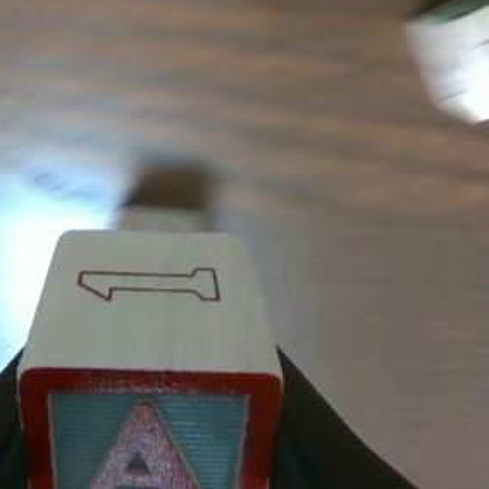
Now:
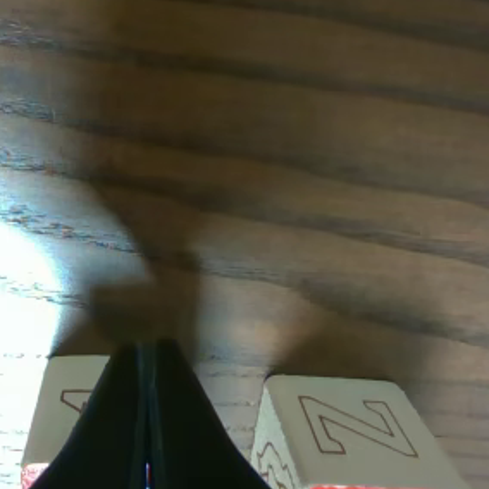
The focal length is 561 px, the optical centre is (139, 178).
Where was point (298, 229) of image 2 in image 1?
[139, 112]
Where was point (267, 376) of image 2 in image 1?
[135, 204]
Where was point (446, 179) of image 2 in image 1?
[221, 78]
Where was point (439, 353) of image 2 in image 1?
[237, 188]
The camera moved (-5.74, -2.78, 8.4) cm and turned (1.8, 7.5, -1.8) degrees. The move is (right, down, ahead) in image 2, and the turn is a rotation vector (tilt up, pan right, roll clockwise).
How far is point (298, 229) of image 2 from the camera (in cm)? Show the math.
Same point in image 1: (139, 112)
Lens distortion: small
With the camera's turn undone = (139, 112) rotated by (-1.8, -7.5, 1.8) degrees = (67, 128)
Disparity in x = 67 - 298 = -231 px
Pixels from centre = 67 - 139 = -72 px
Depth = (focal length · move right - pixels from centre · move ahead) / disparity = (561 · (-5.74) - (-72) · 8.4) / (-231) = (-3220.14 - (-604.8)) / (-231) = -2615.34 / (-231) = 11.3 cm
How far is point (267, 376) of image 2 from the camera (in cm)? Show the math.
Same point in image 1: (135, 204)
Lens distortion: small
With the camera's turn undone = (135, 204) rotated by (-1.8, -7.5, 1.8) degrees = (60, 221)
Disparity in x = 60 - 267 = -207 px
Pixels from centre = 60 - 139 = -79 px
Depth = (focal length · move right - pixels from centre · move ahead) / disparity = (561 · (-5.74) - (-79) · 8.4) / (-207) = (-3220.14 - (-663.6)) / (-207) = -2556.54 / (-207) = 12.4 cm
